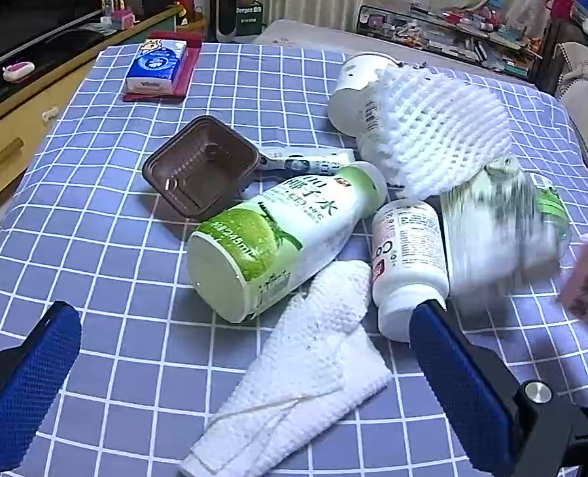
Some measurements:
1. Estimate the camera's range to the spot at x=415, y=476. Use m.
0.179 m
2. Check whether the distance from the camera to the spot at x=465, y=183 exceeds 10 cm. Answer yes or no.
Yes
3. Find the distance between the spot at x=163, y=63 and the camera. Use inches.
15.1 in
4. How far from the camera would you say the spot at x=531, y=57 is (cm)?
210.1 cm
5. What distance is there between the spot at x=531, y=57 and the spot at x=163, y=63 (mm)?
2608 mm
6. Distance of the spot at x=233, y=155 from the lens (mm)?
289 mm
